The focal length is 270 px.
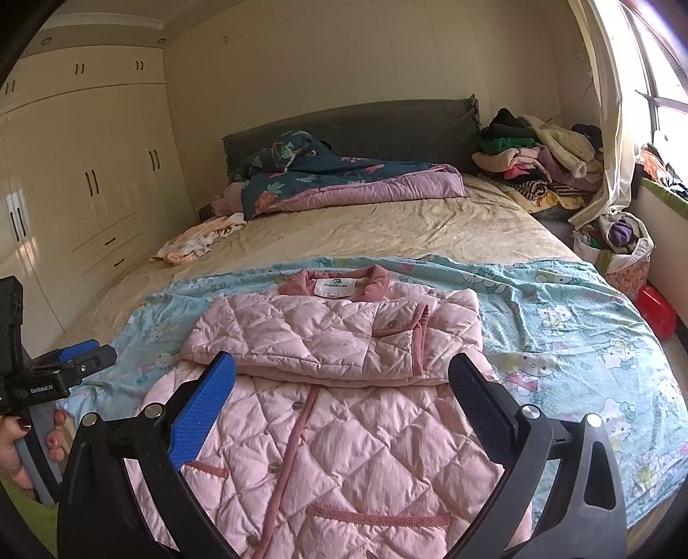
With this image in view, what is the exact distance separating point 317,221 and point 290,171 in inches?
22.80

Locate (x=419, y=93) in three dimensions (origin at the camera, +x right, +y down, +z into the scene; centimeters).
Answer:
(63.2, -155.9, 169.7)

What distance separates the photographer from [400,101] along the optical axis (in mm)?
1722

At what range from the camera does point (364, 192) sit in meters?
1.248

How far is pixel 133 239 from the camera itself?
5.927 ft

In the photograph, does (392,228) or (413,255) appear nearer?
(413,255)

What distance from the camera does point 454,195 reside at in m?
1.160

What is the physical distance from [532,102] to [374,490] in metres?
2.738

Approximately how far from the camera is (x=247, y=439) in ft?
0.893

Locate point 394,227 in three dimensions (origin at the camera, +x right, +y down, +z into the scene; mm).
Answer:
(190, -201, 934)

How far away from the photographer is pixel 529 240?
2.252ft

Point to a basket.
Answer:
(619, 249)

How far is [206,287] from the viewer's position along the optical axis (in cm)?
72.1

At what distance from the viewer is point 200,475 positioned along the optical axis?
21.8cm

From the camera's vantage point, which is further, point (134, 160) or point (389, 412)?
point (134, 160)

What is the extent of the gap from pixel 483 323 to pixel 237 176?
1.819 metres

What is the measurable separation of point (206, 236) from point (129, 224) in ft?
4.587

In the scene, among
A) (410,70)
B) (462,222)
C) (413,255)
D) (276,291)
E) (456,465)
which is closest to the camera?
(456,465)
